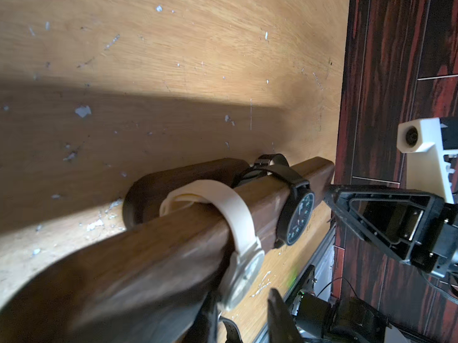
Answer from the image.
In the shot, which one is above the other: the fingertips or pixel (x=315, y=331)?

the fingertips

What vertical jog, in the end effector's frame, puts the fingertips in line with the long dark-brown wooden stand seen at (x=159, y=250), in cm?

4.0 centimeters up

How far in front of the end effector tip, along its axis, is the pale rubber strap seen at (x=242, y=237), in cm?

1.0 centimeters

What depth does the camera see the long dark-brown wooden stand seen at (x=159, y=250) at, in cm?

6.6 centimeters

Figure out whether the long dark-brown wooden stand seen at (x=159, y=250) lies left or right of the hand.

left

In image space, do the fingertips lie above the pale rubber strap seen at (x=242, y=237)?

no

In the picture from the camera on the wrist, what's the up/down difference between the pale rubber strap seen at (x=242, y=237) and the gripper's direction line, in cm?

2.5 centimeters up

